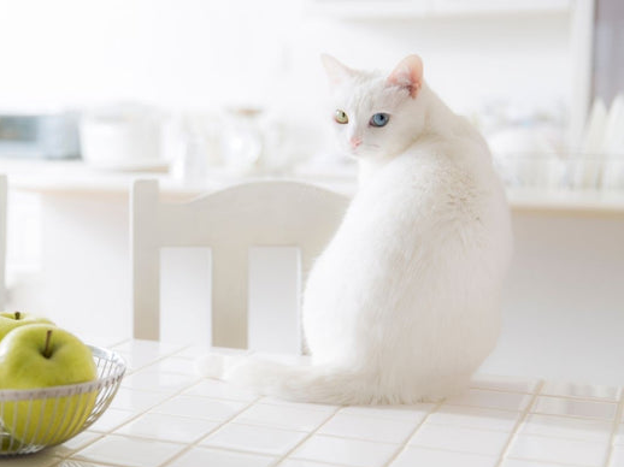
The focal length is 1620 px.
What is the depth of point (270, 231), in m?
2.080
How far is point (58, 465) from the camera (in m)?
1.412
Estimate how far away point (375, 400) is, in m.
1.603
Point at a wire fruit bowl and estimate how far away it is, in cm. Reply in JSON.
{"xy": [0, 411], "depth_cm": 137.7}
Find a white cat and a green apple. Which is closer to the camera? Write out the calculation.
White cat: at (398, 255), depth ≈ 156.9 cm
Green apple: at (40, 372), depth ≈ 137.5 cm
Depths: 137.5 < 156.9
Closer to the camera: green apple
